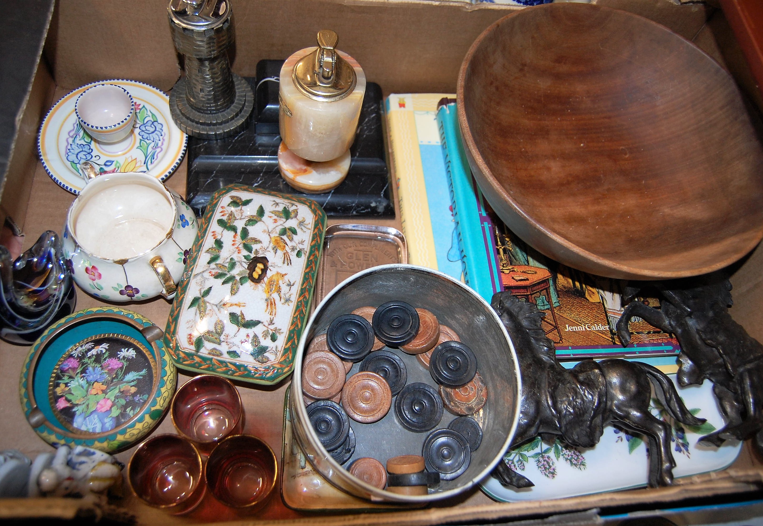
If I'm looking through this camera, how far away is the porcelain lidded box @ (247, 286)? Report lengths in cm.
39.0 cm
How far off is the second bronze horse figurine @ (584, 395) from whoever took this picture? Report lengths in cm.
38.2 cm
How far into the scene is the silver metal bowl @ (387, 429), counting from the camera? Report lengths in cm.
39.5 cm
